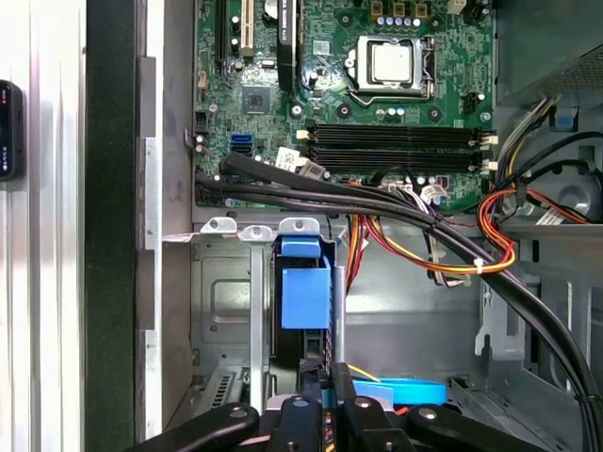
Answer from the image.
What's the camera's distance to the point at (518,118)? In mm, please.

317mm

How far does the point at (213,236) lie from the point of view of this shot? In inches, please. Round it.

6in

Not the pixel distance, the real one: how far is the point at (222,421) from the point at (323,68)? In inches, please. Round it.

11in

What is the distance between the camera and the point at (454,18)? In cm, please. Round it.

31cm

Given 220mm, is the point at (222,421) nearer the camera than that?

yes

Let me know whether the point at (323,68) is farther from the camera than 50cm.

no

